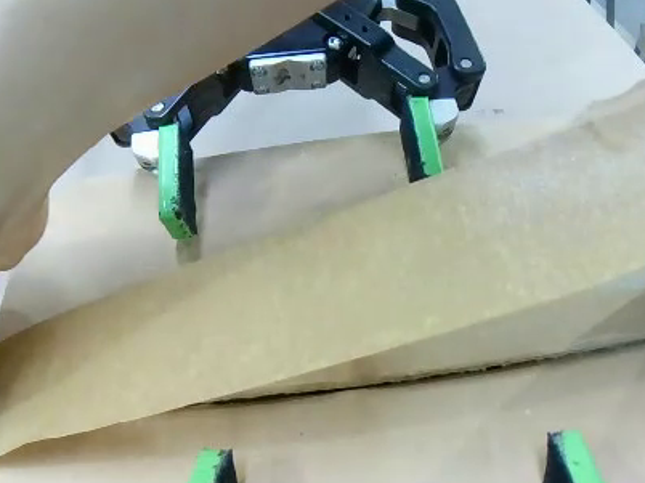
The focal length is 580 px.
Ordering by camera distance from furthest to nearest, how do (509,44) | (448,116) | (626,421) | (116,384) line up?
(509,44) → (448,116) → (116,384) → (626,421)

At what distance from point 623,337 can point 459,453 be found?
73 millimetres

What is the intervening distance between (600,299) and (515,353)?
3.8cm

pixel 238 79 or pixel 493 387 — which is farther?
pixel 238 79

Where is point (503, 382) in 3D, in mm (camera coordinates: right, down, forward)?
(56, 43, 171)

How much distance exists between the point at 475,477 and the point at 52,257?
0.636ft

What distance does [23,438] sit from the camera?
0.164 metres

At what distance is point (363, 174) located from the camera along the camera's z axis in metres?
0.237

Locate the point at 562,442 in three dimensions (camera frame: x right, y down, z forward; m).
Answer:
(0.056, 0.047, 0.123)

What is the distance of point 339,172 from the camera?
23.9cm

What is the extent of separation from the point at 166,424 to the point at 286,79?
14.8 centimetres

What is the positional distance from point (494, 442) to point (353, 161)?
0.438 feet

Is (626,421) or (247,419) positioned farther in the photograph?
(247,419)

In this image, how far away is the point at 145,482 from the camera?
15.5cm

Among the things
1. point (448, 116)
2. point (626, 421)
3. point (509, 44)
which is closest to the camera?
point (626, 421)

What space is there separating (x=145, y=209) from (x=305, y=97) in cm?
25.0

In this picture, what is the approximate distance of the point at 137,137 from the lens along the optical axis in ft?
0.708

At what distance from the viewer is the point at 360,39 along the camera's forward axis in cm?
21.8

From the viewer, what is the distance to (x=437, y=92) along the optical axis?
21.4cm

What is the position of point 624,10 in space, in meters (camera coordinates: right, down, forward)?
(1.234, -0.991, 2.075)

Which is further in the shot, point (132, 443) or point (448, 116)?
point (448, 116)

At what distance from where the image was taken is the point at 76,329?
18.2 centimetres

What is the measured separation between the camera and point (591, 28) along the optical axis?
20.51 inches
